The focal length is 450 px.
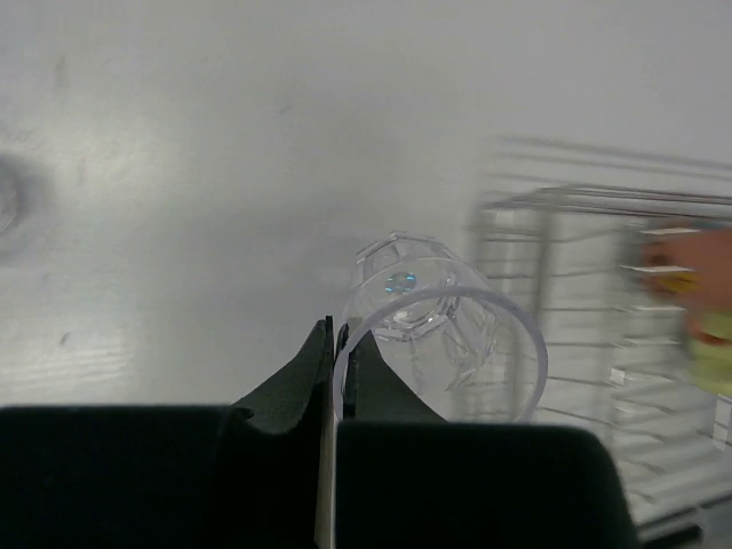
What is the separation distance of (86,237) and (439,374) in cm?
25.1

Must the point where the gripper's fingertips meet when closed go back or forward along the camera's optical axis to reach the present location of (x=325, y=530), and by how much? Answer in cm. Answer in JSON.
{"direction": "back", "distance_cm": 6.6}

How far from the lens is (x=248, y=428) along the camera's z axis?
0.136 ft

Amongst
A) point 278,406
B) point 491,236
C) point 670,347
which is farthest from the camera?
point 670,347

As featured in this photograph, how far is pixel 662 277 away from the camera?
40.1cm

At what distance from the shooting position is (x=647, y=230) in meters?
0.43

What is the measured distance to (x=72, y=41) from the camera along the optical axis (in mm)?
246

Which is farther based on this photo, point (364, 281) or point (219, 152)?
point (364, 281)

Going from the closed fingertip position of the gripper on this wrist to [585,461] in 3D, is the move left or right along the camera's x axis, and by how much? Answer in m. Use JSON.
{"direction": "right", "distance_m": 0.022}

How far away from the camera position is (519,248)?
0.38 m

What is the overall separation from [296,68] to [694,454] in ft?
2.00

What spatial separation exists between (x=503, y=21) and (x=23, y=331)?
1.280 feet

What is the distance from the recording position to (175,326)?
29.3cm

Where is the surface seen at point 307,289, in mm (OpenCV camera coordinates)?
(-41, 9, 320)

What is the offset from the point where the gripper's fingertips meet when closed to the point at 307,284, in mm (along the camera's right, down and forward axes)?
(-35, -13, 170)

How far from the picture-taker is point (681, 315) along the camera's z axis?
0.47 metres

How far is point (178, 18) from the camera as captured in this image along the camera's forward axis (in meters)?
0.26

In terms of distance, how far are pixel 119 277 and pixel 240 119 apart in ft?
0.41

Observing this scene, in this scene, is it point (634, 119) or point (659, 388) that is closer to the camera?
point (634, 119)

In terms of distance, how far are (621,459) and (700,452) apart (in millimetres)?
135

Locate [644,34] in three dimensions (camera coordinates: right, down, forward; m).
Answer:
(0.246, -0.213, 0.388)

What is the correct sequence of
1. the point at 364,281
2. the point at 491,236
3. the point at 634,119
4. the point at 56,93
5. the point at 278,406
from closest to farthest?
the point at 278,406 → the point at 56,93 → the point at 364,281 → the point at 491,236 → the point at 634,119

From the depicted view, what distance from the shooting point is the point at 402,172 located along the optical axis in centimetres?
33.0

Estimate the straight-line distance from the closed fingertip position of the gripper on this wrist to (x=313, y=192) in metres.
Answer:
0.18

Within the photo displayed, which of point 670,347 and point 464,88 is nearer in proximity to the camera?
point 464,88

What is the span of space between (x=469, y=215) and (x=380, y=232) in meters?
0.08

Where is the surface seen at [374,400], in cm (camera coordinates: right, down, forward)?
(0.2, 2.3, 8.3)
